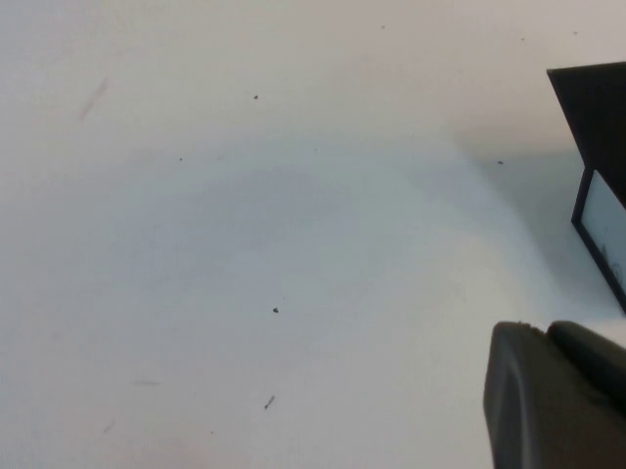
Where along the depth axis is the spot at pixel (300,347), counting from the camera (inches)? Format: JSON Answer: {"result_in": 11.6}
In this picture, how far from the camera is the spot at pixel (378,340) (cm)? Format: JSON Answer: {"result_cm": 29.2}
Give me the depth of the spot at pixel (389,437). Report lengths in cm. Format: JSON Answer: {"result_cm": 25.5}
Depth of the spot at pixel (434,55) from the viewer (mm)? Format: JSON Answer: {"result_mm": 480}
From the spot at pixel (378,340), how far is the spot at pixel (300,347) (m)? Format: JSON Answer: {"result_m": 0.039}
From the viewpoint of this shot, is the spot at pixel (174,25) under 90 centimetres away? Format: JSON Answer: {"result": true}
